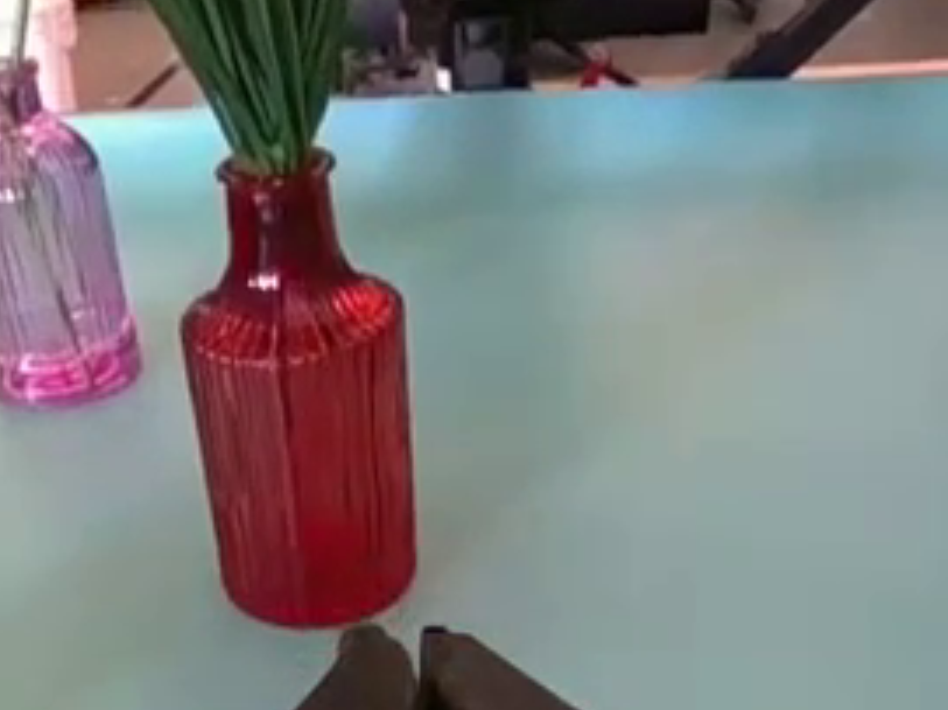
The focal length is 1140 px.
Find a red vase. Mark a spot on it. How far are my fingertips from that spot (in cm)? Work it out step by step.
Where the fingertips would meet: pixel (419, 677), depth ≈ 11.0 cm
Red vase: pixel (292, 334), depth ≈ 28.5 cm
Ahead = object depth − fingertip depth = 28.5 − 11.0 = 17.5 cm
Right of the fingertips ≈ -1.6 cm
Down from the fingertips ≈ -5.6 cm
Total distance = √(ahead² + right² + down²) = √(17.5² + (-1.6)² + (-5.6)²) = 18.4 cm
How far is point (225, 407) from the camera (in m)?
0.299
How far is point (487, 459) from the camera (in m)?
0.386
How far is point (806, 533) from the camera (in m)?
0.334
